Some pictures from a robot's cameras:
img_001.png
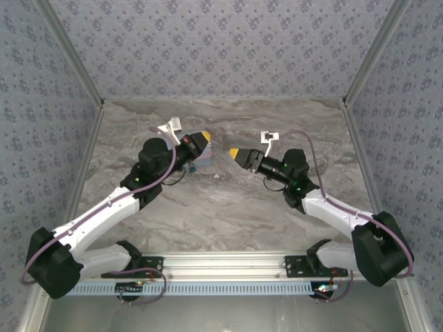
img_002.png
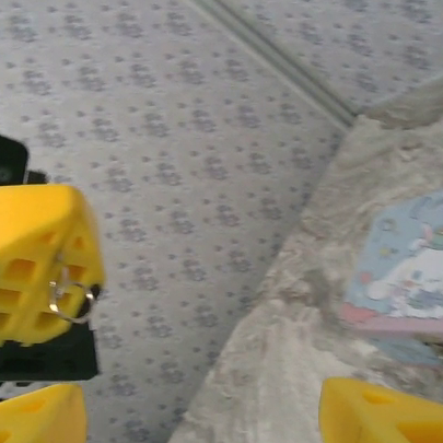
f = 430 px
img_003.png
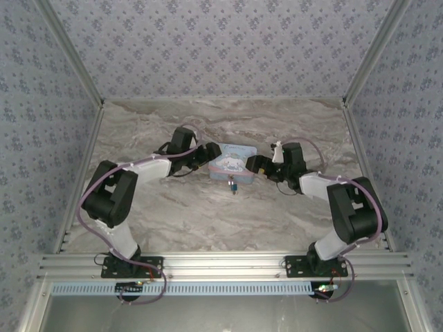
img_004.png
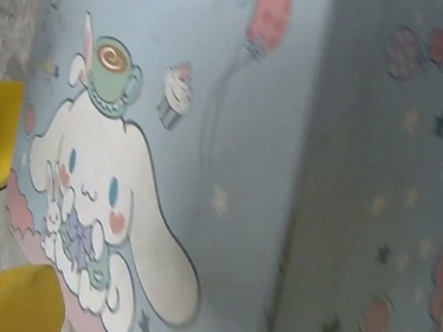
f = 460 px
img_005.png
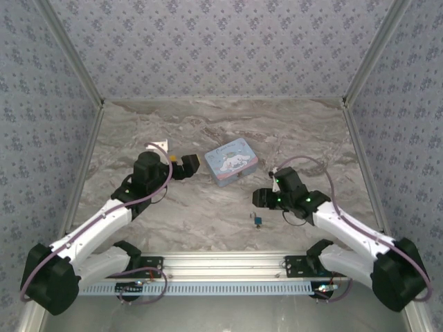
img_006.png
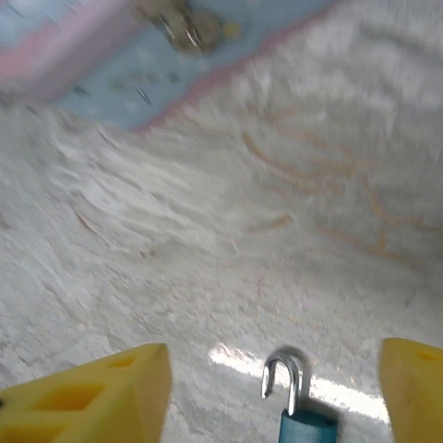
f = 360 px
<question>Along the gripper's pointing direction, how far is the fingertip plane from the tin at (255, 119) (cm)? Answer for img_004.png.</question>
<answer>0.9 centimetres</answer>
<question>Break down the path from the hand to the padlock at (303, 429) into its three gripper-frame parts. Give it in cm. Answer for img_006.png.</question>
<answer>right by 1.3 centimetres, then down by 7.3 centimetres, then forward by 3.0 centimetres</answer>
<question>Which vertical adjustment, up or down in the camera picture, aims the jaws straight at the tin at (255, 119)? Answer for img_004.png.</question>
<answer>up</answer>
